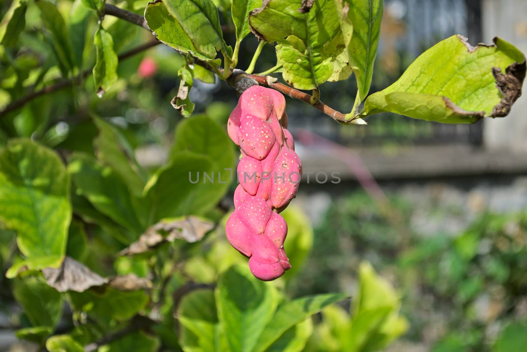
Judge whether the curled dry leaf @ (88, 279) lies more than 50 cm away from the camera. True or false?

False.

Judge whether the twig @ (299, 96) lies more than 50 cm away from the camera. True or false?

False.

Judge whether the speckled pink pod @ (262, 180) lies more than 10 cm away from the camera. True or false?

True.

